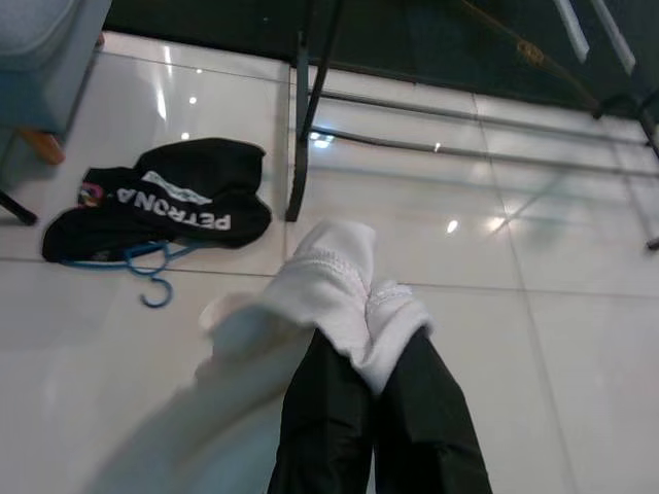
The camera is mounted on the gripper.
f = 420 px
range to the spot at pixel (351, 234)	11.4cm
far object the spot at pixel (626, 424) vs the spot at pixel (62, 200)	the spot at pixel (626, 424)
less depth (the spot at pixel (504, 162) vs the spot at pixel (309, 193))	the spot at pixel (309, 193)
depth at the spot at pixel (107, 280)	71.6cm
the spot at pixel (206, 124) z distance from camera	90.9cm
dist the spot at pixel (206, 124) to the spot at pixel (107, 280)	39.8cm
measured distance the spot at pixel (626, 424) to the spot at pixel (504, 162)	66.5cm
